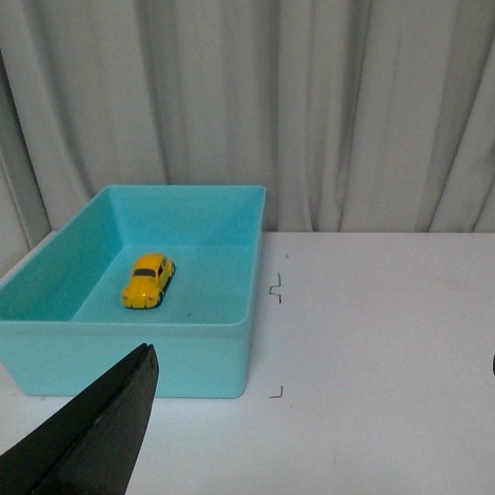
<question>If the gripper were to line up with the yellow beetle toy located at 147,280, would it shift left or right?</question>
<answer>Left for the yellow beetle toy located at 147,280.</answer>
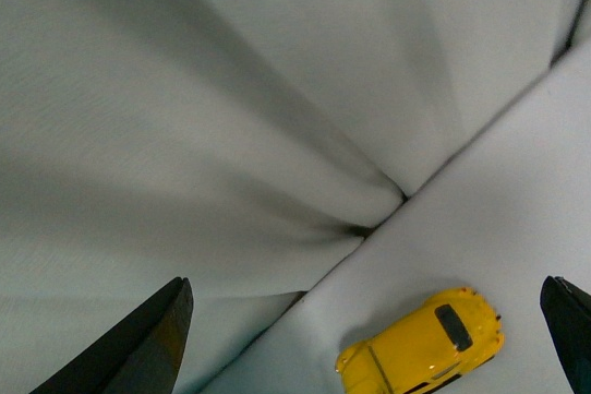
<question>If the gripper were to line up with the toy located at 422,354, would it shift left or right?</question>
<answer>Right for the toy located at 422,354.</answer>
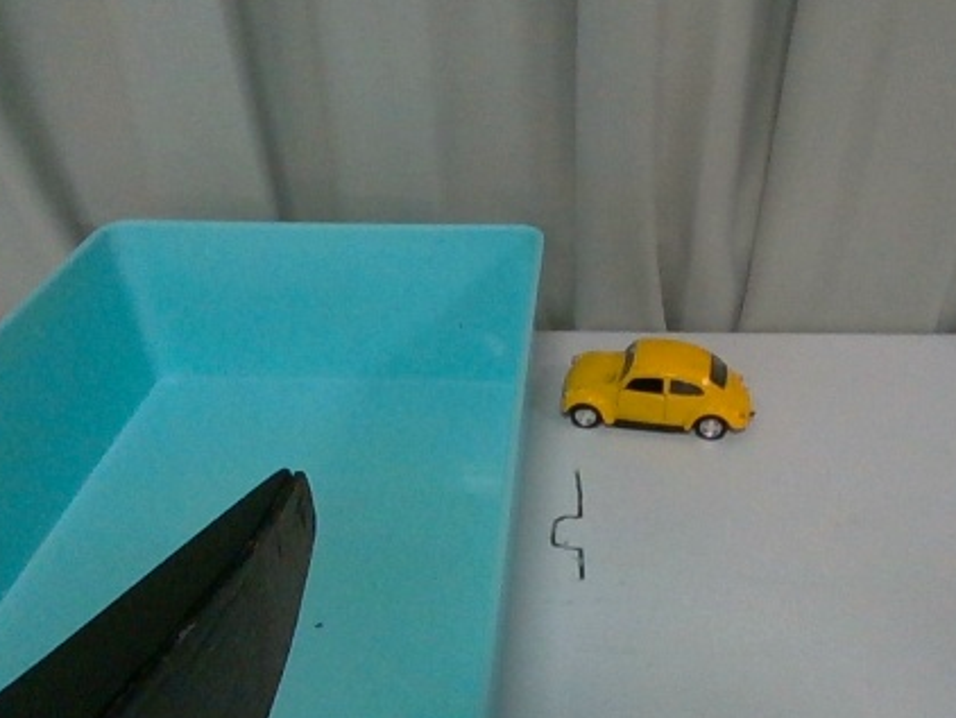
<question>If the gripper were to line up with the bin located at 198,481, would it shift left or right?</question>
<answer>Left for the bin located at 198,481.</answer>
